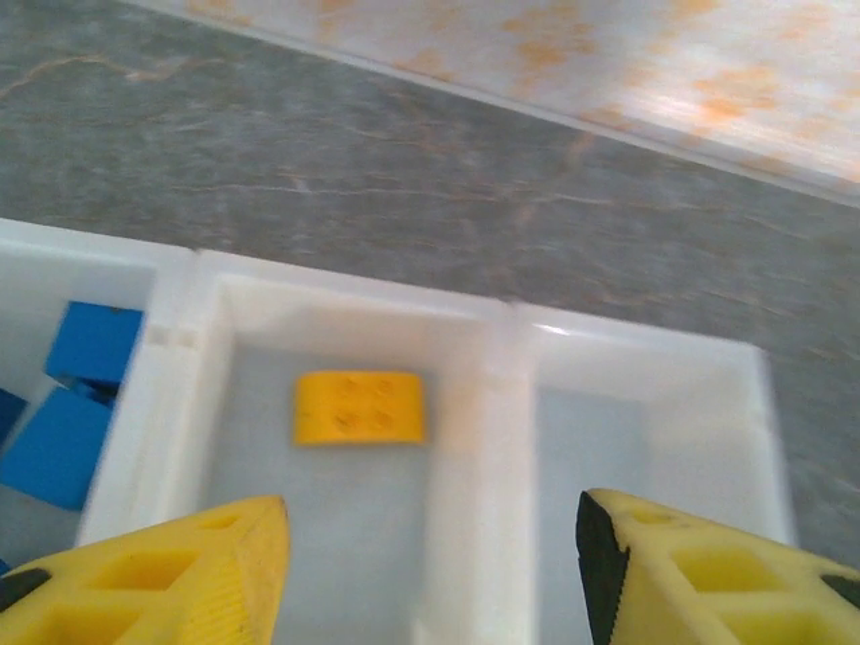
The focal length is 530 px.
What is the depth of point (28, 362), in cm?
23.4
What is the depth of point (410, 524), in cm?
24.7
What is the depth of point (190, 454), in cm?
18.2
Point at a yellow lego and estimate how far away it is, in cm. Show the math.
Location: (359, 406)
Edge pixels: (293, 408), (423, 408)
Apparent span = 423 - 293 = 130 px
True span ≈ 6.1 cm
Distance = focal length · true span / apparent span = 530 · 6.1 / 130 = 24.9 cm
